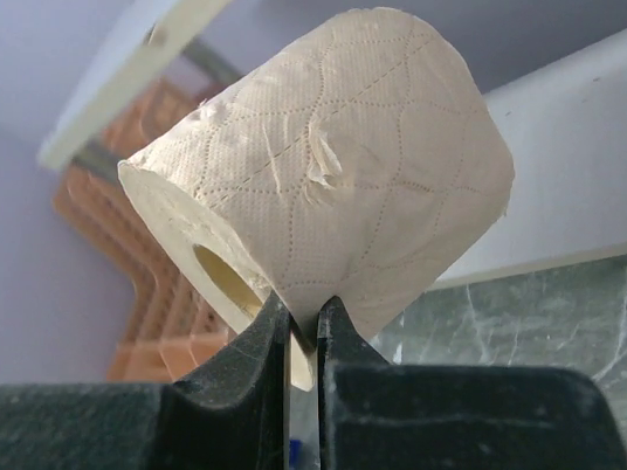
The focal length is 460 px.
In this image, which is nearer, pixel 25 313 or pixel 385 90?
pixel 385 90

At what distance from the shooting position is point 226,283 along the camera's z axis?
0.184 meters

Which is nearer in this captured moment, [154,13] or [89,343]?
[154,13]

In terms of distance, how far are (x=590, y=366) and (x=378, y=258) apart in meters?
0.282

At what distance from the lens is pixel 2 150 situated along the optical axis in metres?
0.745

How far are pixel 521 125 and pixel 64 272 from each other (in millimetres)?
711

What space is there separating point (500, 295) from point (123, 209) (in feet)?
1.714

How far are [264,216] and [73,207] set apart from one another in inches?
28.82

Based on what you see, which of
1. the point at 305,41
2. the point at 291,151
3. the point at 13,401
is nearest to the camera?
the point at 13,401

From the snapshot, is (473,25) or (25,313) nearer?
(473,25)

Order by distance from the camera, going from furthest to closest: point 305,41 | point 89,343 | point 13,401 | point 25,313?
point 89,343 > point 25,313 > point 305,41 > point 13,401

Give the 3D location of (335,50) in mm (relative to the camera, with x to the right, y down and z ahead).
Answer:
(7, -58, 146)

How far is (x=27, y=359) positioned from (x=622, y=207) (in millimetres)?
778

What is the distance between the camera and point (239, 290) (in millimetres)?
185

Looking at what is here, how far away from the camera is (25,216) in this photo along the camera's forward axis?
742mm

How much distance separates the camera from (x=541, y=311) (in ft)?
1.236

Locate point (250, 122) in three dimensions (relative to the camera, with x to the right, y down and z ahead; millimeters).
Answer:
(-18, -32, 133)

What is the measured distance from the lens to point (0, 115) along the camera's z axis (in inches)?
28.74

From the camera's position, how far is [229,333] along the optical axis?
1.770ft

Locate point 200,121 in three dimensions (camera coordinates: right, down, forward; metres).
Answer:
(-0.034, -0.034, 0.139)

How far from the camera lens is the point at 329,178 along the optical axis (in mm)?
127

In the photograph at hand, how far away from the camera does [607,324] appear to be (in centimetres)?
33.5

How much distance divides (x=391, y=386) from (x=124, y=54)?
265mm
